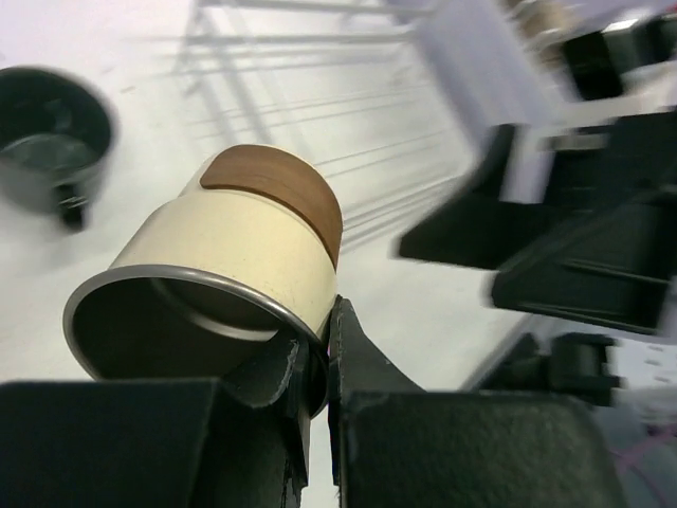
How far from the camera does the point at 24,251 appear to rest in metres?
0.339

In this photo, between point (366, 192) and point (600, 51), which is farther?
point (366, 192)

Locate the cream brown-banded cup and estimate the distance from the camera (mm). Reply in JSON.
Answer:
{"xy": [238, 249], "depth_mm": 107}

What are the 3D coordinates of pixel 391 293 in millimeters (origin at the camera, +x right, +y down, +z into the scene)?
(62, 48, 544)

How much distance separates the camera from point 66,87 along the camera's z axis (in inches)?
12.63

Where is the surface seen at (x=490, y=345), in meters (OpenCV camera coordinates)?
(0.217, 0.132, 0.615)

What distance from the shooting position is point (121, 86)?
43.7cm

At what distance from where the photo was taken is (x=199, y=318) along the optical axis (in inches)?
6.24

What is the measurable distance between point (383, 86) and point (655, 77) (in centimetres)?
52.4

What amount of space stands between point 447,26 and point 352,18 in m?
0.180

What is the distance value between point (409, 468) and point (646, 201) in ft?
0.635

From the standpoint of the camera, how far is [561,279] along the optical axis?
18.0 cm

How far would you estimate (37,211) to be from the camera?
345 millimetres

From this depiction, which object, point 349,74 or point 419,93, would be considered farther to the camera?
point 419,93

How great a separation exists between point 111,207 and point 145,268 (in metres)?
0.340

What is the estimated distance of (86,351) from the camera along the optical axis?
0.432ft

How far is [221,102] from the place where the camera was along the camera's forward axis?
0.500 meters

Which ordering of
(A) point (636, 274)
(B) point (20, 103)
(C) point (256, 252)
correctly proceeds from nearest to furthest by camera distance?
(C) point (256, 252), (A) point (636, 274), (B) point (20, 103)
